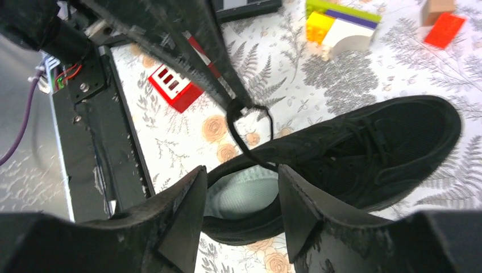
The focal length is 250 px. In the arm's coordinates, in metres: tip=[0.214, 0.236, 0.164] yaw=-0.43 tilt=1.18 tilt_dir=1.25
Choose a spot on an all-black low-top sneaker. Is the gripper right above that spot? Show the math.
All-black low-top sneaker: at (365, 154)
Going straight down, the gripper lands at: (272, 187)
Error right in the image: about 0.088 m
Error up in the image: about 0.023 m
Image right, in the arm's axes = (cos(yaw), sin(yaw)) = (cos(-0.43), sin(-0.43)) = (0.909, -0.417)
Image up, in the arm's axes = (-sin(yaw), cos(yaw)) = (0.417, 0.909)
Move = error right * image right + error up * image up = 0.088 * (0.909, -0.417) + 0.023 * (0.417, 0.909) = (0.090, -0.016) m
New position = tip + move = (0.214, 0.236) + (0.090, -0.016) = (0.304, 0.220) m
Distance to move = sqrt(0.090^2 + (-0.016)^2) = 0.091 m
Lined up (within 0.02 m)? 0.091 >= 0.02, so no
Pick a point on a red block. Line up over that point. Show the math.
Red block: at (447, 25)
Going straight down, the gripper lands at: (272, 187)
Error right in the image: about 0.202 m
Error up in the image: about 0.176 m
Image right, in the arm's axes = (cos(yaw), sin(yaw)) = (cos(-0.43), sin(-0.43)) = (0.909, -0.417)
Image up, in the arm's axes = (-sin(yaw), cos(yaw)) = (0.417, 0.909)
Move = error right * image right + error up * image up = 0.202 * (0.909, -0.417) + 0.176 * (0.417, 0.909) = (0.257, 0.076) m
New position = tip + move = (0.214, 0.236) + (0.257, 0.076) = (0.471, 0.312) m
Distance to move = sqrt(0.257^2 + 0.076^2) = 0.268 m
Lined up before moving (within 0.02 m)? 0.268 >= 0.02, so no
